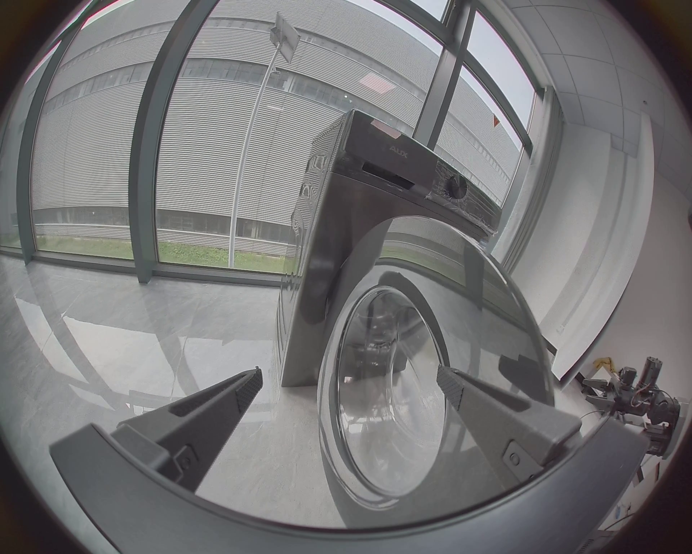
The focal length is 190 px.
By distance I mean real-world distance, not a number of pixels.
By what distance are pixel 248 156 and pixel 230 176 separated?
0.138 m

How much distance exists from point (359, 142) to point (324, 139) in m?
0.175

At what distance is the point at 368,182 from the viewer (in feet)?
1.067

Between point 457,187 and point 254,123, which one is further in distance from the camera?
point 254,123

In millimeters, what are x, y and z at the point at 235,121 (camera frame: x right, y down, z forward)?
(-541, -759, 667)

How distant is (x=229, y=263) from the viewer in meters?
1.045

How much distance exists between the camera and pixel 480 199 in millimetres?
434

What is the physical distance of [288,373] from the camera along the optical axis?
1.840 ft

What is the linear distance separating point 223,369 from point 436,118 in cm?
165.8

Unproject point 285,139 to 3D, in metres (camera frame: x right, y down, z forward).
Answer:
(-0.310, -0.702, 0.805)

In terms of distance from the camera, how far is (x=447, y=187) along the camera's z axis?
375mm

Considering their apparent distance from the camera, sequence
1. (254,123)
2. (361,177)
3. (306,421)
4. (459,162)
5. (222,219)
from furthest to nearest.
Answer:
(459,162)
(222,219)
(254,123)
(306,421)
(361,177)

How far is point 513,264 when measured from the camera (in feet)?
6.123

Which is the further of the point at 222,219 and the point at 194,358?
the point at 222,219

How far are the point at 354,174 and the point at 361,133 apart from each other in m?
0.074

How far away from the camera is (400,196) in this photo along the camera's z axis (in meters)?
0.360

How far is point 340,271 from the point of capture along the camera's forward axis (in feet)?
1.304

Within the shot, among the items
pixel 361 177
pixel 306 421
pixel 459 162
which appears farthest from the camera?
pixel 459 162

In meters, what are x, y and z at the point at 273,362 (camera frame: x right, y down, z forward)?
(-0.299, 0.359, 0.698)

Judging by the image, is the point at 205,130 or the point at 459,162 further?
the point at 459,162

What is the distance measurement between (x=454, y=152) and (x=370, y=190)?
1.317m

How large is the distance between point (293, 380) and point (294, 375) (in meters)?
0.037

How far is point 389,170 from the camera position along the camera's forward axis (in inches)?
12.44
